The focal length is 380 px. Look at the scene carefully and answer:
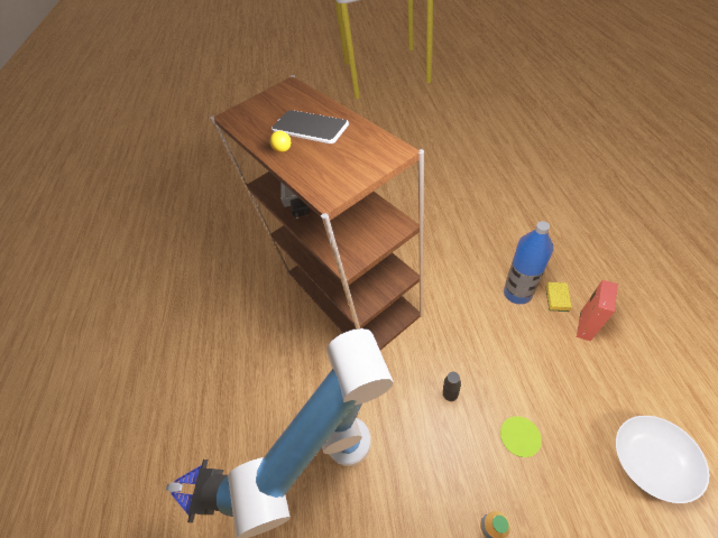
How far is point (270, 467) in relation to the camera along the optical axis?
0.627 meters

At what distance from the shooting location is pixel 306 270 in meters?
1.081

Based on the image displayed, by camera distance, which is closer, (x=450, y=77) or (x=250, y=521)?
(x=250, y=521)

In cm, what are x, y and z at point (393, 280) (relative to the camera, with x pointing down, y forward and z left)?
(3.2, 102.2, -9.2)

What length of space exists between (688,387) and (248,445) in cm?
115.5

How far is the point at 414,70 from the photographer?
2064mm

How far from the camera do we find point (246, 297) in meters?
1.325

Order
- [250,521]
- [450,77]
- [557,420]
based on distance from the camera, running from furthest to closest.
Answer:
[450,77] > [557,420] > [250,521]

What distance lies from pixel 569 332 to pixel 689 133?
1.075m

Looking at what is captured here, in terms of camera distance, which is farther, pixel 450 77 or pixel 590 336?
pixel 450 77

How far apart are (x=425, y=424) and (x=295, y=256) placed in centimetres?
58.7

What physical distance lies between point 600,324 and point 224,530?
107.8cm

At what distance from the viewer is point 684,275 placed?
3.785ft

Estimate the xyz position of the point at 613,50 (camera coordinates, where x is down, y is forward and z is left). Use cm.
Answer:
(-109.5, 191.4, -127.6)

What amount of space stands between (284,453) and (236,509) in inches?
4.55

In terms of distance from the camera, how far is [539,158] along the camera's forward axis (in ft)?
5.031

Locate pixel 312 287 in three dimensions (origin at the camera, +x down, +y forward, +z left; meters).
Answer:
(0.063, 1.292, 0.158)

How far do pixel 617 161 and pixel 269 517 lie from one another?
64.43 inches

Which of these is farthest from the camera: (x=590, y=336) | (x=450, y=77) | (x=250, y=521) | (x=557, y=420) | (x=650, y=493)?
(x=450, y=77)

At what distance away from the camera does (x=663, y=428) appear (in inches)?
35.72

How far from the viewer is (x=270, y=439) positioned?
3.394 ft

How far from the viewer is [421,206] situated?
80.0cm

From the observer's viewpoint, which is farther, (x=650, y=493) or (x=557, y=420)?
(x=557, y=420)
